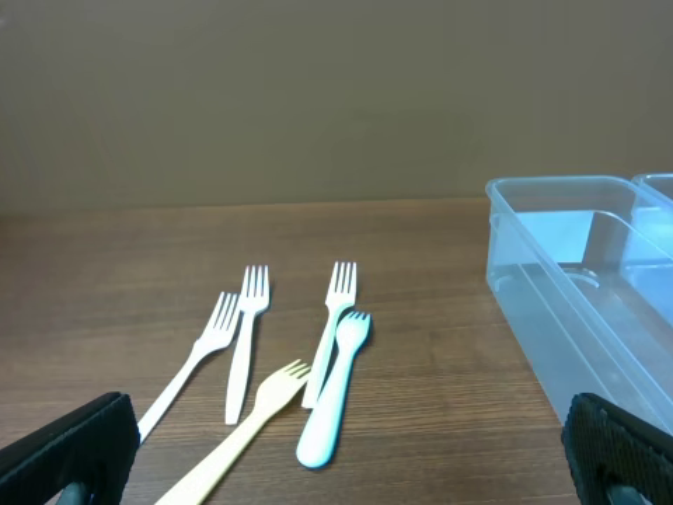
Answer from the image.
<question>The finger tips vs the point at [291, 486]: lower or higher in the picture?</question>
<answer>The finger tips are higher in the picture.</answer>
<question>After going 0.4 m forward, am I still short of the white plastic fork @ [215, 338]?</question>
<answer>no</answer>
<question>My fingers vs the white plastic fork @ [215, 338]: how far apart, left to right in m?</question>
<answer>For the white plastic fork @ [215, 338]: 0.116 m to the left.</answer>
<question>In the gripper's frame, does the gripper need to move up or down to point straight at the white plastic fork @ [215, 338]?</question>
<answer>For pointing at the white plastic fork @ [215, 338], the required vertical shift in the gripper's own frame is down.</answer>
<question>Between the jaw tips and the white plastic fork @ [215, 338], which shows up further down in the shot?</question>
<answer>In the shot, the jaw tips appear further down.</answer>
